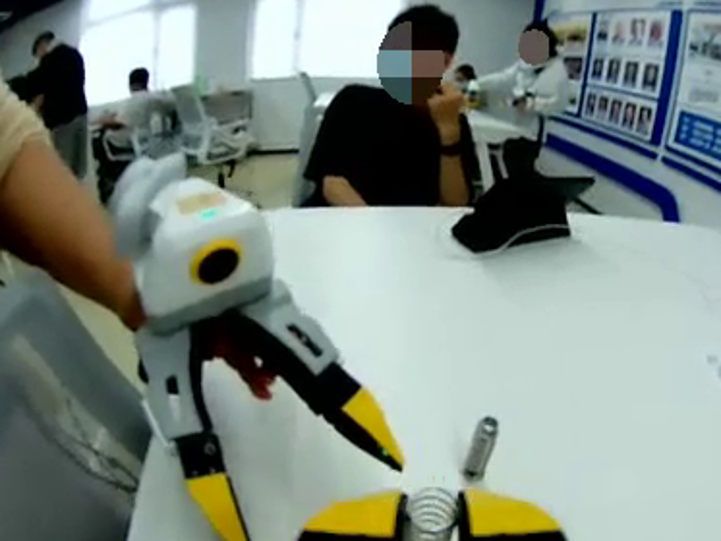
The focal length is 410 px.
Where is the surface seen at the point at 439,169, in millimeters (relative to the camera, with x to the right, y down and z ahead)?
(198, -264, 1014)

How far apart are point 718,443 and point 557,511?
0.192 metres

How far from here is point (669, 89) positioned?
194.9 cm

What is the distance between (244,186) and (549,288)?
3443 millimetres

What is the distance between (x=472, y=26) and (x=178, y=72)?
132.91 inches

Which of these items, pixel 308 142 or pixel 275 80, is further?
pixel 275 80

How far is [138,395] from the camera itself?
0.982 ft

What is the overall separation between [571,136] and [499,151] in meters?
1.623

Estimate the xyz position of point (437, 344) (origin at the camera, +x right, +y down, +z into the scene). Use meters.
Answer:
(0.075, 0.073, 0.390)

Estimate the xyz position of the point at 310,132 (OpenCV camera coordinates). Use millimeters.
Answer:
(-173, -445, 1263)

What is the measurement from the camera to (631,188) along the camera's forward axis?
8.239 ft

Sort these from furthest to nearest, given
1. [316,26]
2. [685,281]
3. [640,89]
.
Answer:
[316,26], [640,89], [685,281]

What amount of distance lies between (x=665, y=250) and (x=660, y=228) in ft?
0.493

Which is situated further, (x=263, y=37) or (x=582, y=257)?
(x=263, y=37)

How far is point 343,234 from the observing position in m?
0.625

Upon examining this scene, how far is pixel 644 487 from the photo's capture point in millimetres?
220

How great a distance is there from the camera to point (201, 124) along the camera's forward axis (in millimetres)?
2431

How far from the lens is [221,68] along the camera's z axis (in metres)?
4.055

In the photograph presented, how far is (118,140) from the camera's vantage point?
3.241 m

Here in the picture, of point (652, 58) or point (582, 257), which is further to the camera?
point (652, 58)

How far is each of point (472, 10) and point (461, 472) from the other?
4.852 m

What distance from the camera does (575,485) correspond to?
0.234 m

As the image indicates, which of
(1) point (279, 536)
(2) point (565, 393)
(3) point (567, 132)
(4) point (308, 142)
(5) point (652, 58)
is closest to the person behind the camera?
(1) point (279, 536)
